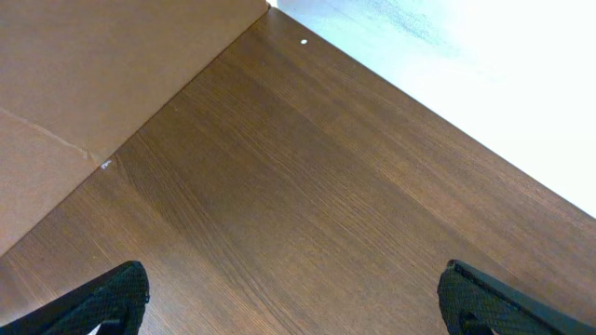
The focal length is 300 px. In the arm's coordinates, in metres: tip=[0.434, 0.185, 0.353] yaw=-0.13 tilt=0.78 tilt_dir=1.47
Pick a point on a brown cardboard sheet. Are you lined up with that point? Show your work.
Brown cardboard sheet: at (100, 57)
Where the gripper would land if lowered straight down: (303, 271)
Offset right in the image ≈ -0.268 m
Offset up in the image ≈ 0.261 m
Image right, in the arm's axes = (cos(yaw), sin(yaw)) = (cos(-0.13), sin(-0.13)) = (0.992, -0.130)
Image up, in the arm's axes = (-sin(yaw), cos(yaw)) = (0.130, 0.992)
Move = offset right × image right + offset up × image up = -0.268 × (0.992, -0.130) + 0.261 × (0.130, 0.992) = (-0.232, 0.294) m
New position = tip + move = (0.434, 0.185) + (-0.232, 0.294) = (0.202, 0.479) m
Length of the move = √((-0.232)² + 0.294²) = 0.375 m
Lined up (within 0.02 m)? 0.375 ≥ 0.02, so no
